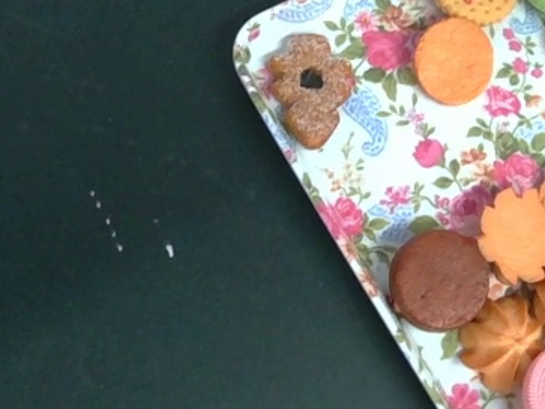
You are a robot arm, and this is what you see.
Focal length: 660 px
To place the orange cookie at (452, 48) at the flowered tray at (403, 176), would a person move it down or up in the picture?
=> Down.
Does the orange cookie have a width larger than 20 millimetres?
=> Yes.
